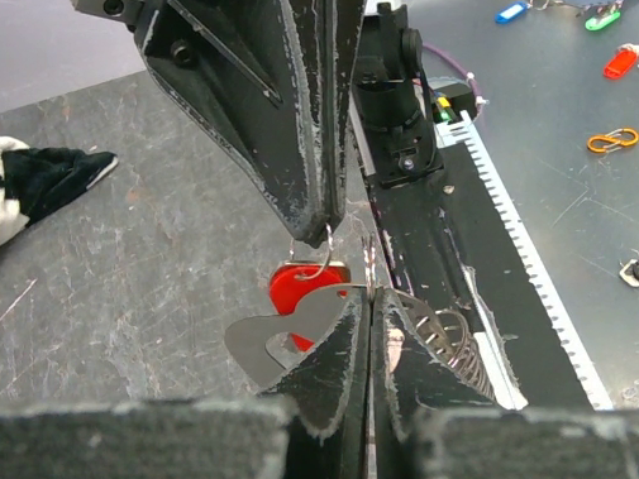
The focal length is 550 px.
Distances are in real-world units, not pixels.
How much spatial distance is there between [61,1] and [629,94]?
741mm

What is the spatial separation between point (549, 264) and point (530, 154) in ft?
0.449

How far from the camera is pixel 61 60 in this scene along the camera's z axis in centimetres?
84.3

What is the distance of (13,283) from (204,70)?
54.5 centimetres

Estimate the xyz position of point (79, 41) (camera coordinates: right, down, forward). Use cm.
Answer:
(-34.4, -28.8, 82.4)

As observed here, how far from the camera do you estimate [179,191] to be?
0.648m

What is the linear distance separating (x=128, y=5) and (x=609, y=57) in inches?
23.44

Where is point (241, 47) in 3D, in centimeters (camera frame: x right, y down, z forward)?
(-2.2, -5.5, 15.9)

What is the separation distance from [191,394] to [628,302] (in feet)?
1.230

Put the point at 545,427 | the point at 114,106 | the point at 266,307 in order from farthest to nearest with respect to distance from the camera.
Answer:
the point at 114,106, the point at 266,307, the point at 545,427

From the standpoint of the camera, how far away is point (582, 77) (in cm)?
58.6

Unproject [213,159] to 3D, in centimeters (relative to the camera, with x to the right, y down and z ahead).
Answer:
(-12.4, -9.5, 66.5)

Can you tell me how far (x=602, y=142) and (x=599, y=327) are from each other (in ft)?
0.690

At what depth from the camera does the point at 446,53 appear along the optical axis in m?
0.662

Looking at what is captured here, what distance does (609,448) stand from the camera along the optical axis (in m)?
0.030

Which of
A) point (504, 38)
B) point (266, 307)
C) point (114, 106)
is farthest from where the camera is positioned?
point (114, 106)

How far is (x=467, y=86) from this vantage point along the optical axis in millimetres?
621

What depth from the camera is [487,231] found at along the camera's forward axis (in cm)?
49.8

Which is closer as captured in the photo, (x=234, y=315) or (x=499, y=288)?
(x=499, y=288)

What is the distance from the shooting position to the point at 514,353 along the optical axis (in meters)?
0.423

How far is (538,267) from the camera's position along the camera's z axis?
463 millimetres

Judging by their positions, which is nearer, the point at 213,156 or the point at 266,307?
the point at 266,307

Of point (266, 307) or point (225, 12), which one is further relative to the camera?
point (266, 307)
